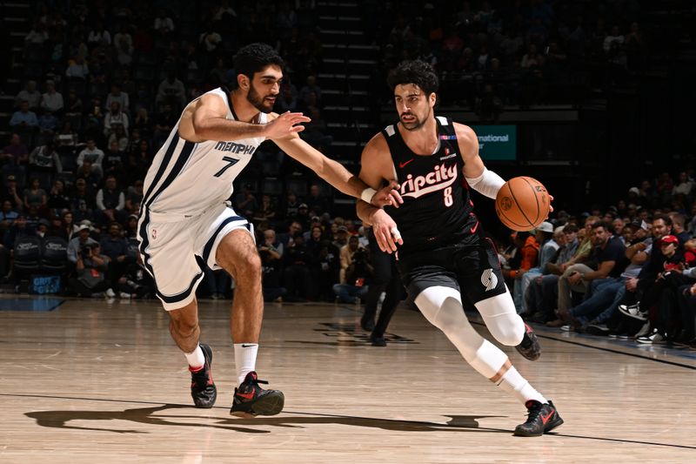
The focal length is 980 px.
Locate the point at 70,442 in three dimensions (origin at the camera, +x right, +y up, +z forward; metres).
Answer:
(-1.14, -0.87, 4.03)

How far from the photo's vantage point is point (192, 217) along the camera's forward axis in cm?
481

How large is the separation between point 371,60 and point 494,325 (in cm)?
1513

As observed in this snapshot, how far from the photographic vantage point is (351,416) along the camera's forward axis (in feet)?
15.8

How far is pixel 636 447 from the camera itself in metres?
4.15

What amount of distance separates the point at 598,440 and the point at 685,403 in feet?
4.54

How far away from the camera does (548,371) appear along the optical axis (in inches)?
271

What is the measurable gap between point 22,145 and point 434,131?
12890 millimetres

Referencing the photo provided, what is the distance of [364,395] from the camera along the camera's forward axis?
5543 mm

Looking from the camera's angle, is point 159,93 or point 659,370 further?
point 159,93

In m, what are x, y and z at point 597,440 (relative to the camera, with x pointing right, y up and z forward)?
(1.09, -0.91, 4.29)

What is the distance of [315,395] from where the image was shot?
554cm

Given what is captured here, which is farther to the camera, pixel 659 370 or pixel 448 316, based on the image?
pixel 659 370

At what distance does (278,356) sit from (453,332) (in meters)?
3.33

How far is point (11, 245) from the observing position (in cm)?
1438

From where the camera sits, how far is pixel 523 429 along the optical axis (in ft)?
14.1

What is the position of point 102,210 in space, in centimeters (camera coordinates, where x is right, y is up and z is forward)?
(-374, 33, 1488)

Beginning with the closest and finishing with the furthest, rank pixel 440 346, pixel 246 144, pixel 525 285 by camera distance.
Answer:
pixel 246 144
pixel 440 346
pixel 525 285

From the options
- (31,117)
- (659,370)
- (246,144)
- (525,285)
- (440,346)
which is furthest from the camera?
(31,117)

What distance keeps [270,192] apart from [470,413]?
445 inches

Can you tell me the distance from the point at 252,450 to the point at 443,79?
12941mm

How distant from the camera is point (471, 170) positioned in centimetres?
478

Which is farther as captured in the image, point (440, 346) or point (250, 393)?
point (440, 346)
